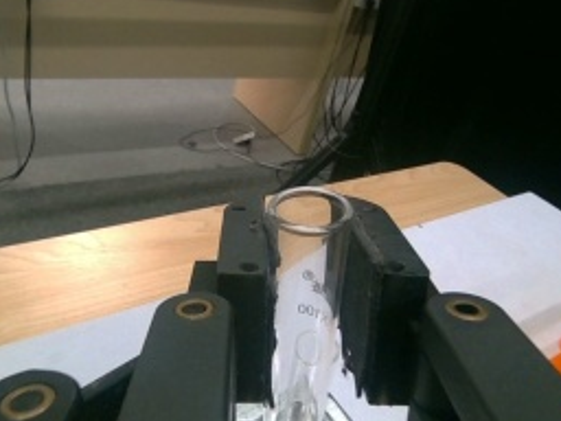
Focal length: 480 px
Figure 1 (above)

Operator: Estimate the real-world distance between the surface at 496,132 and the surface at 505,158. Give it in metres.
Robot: That's roughly 0.07 m.
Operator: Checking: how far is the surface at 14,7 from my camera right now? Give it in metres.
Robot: I'd say 1.16 m.
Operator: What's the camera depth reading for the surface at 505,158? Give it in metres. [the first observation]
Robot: I'd estimate 1.22 m.
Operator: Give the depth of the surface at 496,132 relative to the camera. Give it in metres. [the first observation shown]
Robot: Its depth is about 1.23 m.
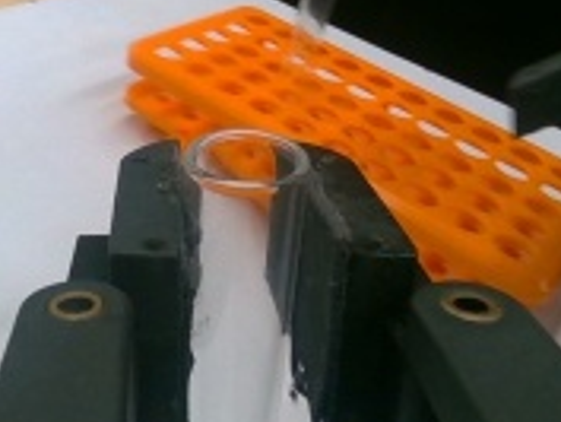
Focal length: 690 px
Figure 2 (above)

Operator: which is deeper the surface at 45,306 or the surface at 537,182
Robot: The surface at 537,182, I'd say.
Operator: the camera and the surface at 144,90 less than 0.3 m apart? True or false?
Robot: false
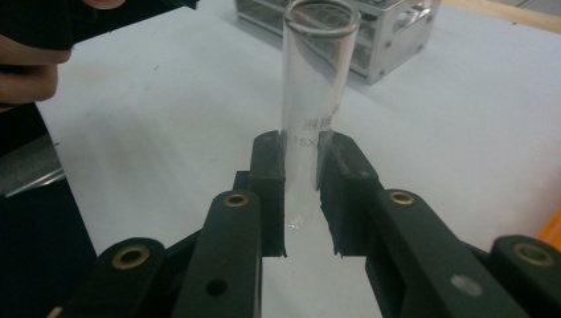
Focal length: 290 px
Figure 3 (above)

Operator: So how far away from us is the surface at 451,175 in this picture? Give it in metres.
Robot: Approximately 0.21 m.
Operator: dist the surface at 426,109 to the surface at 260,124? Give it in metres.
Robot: Just about 0.15 m.
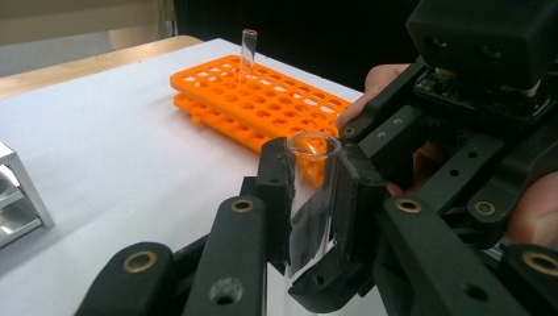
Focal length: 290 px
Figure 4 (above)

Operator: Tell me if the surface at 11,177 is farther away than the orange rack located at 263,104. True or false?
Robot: false
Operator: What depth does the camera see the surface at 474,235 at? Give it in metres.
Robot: It's 0.09 m away.
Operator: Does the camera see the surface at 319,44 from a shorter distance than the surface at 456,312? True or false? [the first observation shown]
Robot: false
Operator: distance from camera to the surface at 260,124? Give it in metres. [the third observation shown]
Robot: I'd estimate 0.27 m.
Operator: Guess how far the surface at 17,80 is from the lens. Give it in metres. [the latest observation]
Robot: 0.41 m or so.
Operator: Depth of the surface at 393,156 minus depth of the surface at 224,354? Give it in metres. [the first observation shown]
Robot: Around 1.45 m, I think.
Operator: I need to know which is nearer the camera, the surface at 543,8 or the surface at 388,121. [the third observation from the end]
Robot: I'd say the surface at 388,121.
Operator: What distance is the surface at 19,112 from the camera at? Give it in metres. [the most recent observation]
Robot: Looks like 0.32 m.
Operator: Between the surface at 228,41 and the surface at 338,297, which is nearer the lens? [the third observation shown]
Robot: It's the surface at 338,297.
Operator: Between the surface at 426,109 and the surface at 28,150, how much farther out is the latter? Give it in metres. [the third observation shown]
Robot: The surface at 28,150 sits 0.93 m further back.
